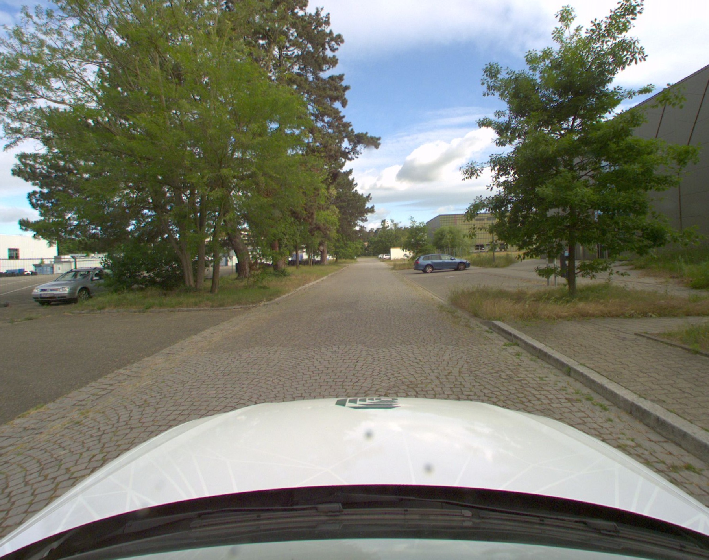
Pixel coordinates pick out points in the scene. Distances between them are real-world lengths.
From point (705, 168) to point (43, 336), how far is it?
28.0m

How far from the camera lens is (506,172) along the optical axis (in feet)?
31.7

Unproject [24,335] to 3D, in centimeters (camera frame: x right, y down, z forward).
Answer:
(-792, 129, 946)

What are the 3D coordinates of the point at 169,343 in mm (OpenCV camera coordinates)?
(-3732, 1246, 7925)

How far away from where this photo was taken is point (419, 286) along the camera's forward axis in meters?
19.4

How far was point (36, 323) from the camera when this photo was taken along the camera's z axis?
11810mm

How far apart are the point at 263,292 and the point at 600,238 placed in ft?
38.8

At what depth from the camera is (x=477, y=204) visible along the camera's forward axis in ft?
33.2

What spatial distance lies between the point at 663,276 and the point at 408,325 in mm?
12702

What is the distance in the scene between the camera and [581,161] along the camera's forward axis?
971cm

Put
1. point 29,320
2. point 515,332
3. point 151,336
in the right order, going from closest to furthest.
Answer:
point 515,332, point 151,336, point 29,320

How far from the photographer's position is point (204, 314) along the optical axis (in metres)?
11.9

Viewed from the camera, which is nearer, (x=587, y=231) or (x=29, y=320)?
(x=587, y=231)

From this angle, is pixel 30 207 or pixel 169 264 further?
pixel 30 207

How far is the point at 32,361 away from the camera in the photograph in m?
6.71

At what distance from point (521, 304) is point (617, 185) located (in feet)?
11.7

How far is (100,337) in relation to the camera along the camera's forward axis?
8670 millimetres

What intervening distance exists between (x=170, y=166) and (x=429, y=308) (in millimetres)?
9175

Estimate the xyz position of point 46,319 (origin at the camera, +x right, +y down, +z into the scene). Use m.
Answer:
(-10.01, 1.24, 12.76)

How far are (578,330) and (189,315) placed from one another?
34.2 ft

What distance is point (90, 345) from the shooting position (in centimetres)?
775

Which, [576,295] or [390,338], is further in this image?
[576,295]

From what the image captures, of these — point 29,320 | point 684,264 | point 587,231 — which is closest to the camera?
point 587,231
